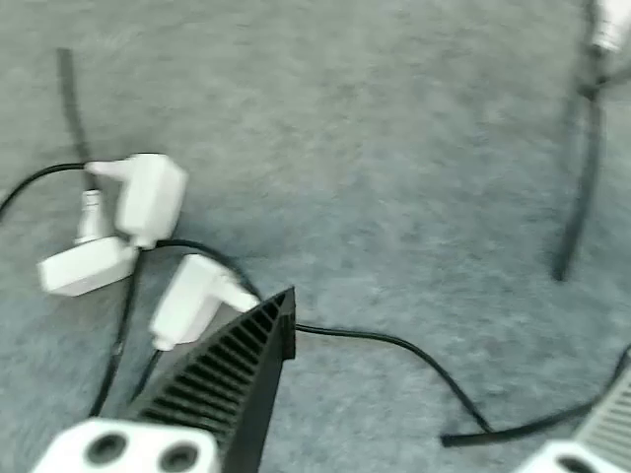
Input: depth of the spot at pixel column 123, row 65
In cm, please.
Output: About 31.9 cm.
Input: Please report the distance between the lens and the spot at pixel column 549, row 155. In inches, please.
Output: Close to 9.5 in.
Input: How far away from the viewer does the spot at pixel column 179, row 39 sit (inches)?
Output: About 12.3 in from the camera.
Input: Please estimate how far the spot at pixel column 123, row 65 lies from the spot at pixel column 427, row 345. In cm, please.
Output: Straight line: 27.9 cm.
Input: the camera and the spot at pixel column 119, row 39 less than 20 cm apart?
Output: No
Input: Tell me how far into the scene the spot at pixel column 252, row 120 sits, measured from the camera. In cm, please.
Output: Approximately 28.8 cm.
